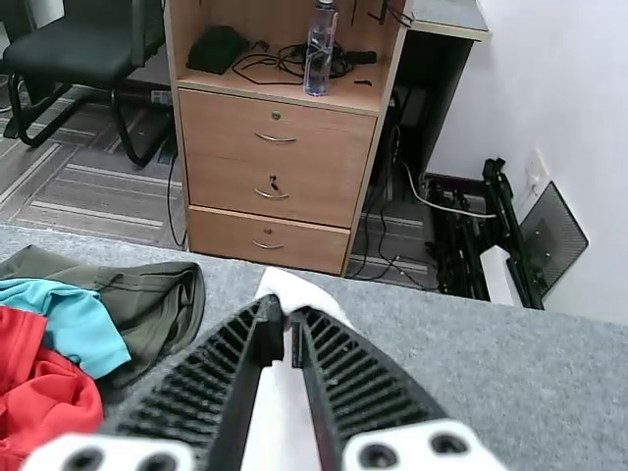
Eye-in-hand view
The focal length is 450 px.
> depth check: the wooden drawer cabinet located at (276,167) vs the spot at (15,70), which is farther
the spot at (15,70)
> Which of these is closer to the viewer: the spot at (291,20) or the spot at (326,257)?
the spot at (291,20)
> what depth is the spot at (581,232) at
110.3 centimetres
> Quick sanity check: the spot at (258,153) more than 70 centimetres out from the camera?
yes
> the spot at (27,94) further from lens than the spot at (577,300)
yes
